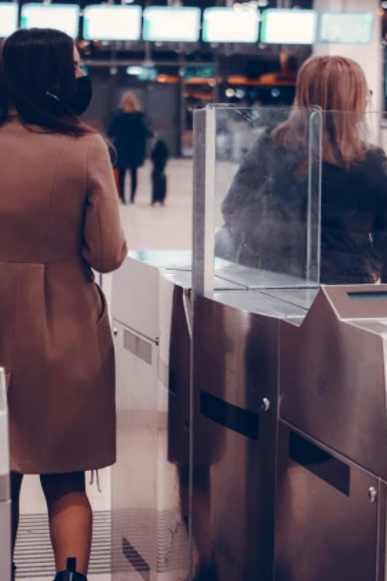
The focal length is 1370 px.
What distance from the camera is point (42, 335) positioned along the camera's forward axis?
323 cm

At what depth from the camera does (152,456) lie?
370 centimetres

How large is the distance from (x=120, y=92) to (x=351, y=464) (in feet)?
70.9

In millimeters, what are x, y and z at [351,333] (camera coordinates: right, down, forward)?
(268, 74, 2328)

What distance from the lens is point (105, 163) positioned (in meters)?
3.20

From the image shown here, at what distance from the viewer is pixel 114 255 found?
3223 millimetres

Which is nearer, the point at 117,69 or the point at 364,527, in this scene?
the point at 364,527

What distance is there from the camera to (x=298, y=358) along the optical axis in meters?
2.59

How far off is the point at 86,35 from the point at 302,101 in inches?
538

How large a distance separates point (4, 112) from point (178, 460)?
0.93m

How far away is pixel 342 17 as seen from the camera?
59.3ft

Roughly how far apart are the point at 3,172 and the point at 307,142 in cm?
71

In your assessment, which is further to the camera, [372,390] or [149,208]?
[149,208]

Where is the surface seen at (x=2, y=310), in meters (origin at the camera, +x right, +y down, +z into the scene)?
(-0.45, 0.05, 3.22)

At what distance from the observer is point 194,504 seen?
3.18m

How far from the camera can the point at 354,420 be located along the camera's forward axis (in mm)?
2306

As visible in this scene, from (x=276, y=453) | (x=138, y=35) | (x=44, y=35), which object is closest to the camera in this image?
(x=276, y=453)

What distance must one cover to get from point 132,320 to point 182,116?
805 inches

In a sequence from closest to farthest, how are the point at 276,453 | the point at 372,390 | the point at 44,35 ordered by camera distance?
the point at 372,390, the point at 276,453, the point at 44,35

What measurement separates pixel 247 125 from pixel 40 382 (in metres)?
0.78

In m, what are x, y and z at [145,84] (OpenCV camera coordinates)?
(-0.81, -3.47, 23.14)

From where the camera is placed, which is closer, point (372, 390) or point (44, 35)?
point (372, 390)

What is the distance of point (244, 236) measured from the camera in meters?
3.20
